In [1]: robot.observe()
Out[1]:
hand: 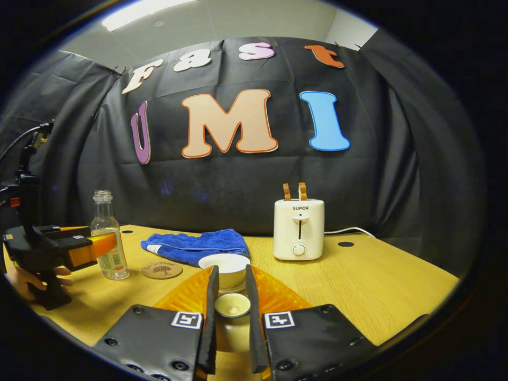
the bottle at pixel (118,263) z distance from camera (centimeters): 22
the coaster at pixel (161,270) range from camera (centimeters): 29
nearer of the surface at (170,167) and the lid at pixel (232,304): lid at pixel (232,304)
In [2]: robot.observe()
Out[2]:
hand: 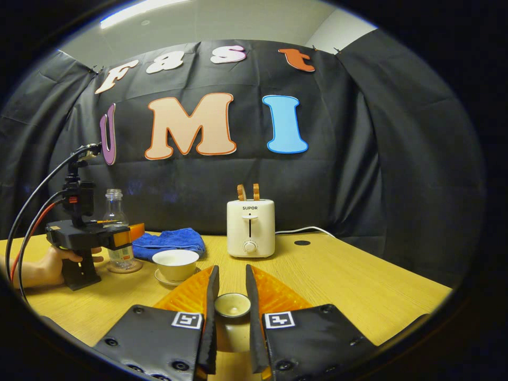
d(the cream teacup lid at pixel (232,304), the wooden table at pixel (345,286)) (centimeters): 25
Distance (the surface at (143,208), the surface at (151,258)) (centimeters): 39
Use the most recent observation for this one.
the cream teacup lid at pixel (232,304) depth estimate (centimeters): 9
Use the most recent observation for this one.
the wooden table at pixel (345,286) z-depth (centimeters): 23
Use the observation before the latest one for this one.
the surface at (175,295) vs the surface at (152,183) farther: surface at (152,183)
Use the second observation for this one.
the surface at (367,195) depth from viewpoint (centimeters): 60
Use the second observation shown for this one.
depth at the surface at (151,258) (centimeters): 33
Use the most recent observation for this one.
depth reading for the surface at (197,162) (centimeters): 62
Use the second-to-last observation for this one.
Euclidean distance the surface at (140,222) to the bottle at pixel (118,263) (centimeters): 59
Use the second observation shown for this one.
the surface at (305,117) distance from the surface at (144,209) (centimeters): 84
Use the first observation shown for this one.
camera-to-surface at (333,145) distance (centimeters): 57
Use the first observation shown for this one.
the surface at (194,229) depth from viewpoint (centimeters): 70
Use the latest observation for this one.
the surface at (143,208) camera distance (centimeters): 63
